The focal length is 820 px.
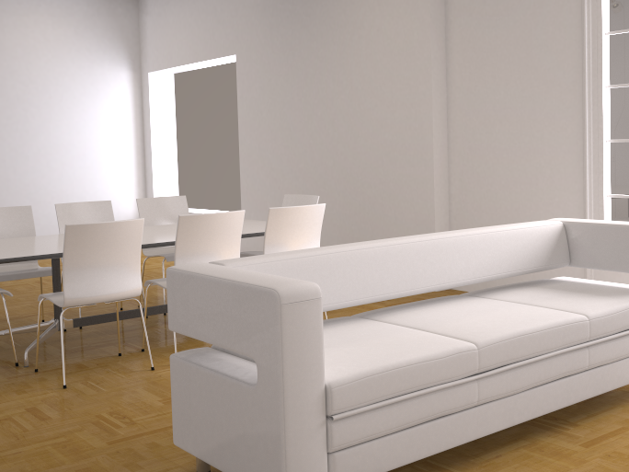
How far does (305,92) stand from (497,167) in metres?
2.57

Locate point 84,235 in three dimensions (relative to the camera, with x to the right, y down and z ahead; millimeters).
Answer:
(-1294, -7, 4611)

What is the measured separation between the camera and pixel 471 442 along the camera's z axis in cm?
361

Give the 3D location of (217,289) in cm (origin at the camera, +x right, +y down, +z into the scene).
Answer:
(-35, 19, 296)

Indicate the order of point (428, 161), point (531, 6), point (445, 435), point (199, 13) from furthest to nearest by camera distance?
1. point (199, 13)
2. point (428, 161)
3. point (531, 6)
4. point (445, 435)

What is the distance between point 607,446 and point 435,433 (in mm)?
877

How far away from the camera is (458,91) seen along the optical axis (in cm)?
712

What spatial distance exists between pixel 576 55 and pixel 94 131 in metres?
7.19

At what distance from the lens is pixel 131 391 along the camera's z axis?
455 centimetres

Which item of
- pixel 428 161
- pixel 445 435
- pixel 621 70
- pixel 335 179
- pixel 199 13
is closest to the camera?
pixel 445 435

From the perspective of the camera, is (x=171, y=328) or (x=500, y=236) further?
(x=500, y=236)

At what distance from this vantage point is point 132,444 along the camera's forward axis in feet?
12.2

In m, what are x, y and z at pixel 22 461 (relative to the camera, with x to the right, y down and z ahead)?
(-1.25, 0.97, 3.57)

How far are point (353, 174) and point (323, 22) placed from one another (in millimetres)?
1606

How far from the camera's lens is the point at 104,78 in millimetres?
11300

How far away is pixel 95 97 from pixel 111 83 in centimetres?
32

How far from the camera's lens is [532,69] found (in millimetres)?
6470

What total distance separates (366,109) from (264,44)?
75.0 inches

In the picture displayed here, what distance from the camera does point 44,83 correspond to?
10.8 m

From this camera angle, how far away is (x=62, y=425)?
13.2 ft

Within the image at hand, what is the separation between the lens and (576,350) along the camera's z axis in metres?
3.66

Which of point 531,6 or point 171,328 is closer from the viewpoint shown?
point 171,328

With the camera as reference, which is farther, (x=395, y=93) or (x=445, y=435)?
(x=395, y=93)
